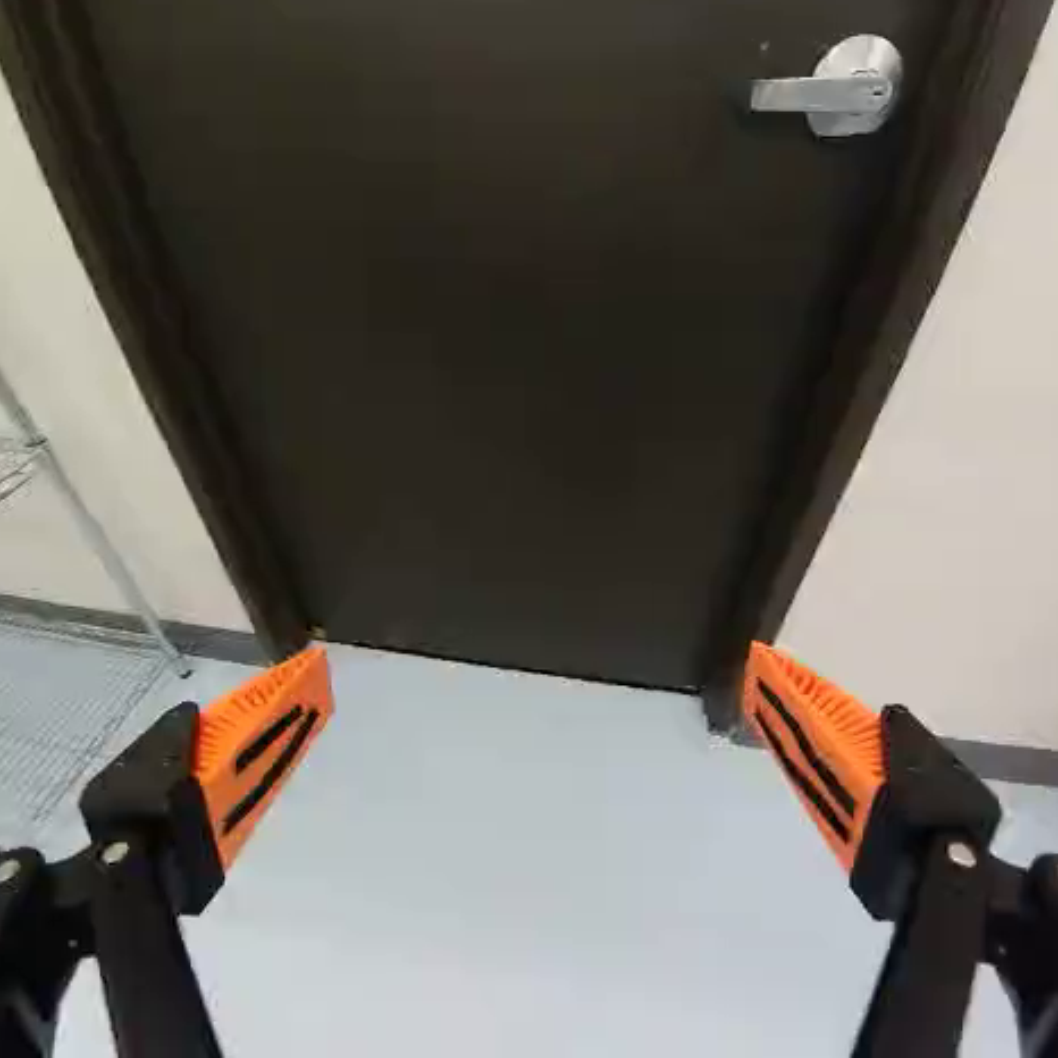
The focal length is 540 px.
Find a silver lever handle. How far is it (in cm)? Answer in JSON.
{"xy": [850, 94], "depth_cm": 50.4}
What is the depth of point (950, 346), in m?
0.58
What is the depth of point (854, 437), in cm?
67.1
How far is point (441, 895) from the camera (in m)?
0.85
